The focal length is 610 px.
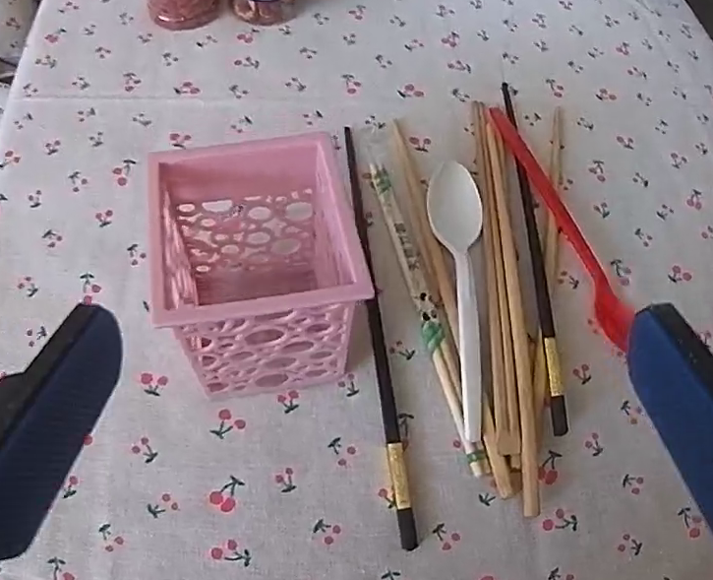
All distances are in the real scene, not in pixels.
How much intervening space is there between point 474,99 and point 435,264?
0.451ft

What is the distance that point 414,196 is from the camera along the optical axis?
0.349 metres

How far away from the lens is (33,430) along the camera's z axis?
0.270ft

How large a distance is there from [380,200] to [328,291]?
148 mm

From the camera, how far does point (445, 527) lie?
0.266m

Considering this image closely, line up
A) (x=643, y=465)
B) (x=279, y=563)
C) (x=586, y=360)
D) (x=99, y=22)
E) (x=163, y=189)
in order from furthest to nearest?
(x=99, y=22)
(x=586, y=360)
(x=643, y=465)
(x=279, y=563)
(x=163, y=189)

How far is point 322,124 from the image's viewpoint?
371 mm

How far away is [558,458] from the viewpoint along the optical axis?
0.928 feet

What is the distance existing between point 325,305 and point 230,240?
9.6cm

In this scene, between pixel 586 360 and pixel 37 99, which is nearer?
pixel 586 360

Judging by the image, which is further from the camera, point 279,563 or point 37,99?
point 37,99

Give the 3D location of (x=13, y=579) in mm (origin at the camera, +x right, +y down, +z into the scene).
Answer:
(-157, 148, 230)

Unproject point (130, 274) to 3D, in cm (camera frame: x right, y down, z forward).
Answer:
(-12.2, -0.4, 31.3)

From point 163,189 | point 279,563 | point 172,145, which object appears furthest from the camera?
point 172,145

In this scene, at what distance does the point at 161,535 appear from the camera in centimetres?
25.3

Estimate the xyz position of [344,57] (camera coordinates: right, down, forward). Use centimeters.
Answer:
(-0.9, -16.1, 40.0)

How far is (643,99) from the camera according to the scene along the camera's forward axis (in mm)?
406

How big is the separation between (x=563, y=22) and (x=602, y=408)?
1.043 ft

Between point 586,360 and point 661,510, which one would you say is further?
point 586,360

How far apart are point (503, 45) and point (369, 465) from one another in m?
0.318

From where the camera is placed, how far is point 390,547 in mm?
260

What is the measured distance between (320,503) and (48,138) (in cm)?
27.1

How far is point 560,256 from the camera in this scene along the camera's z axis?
339 millimetres
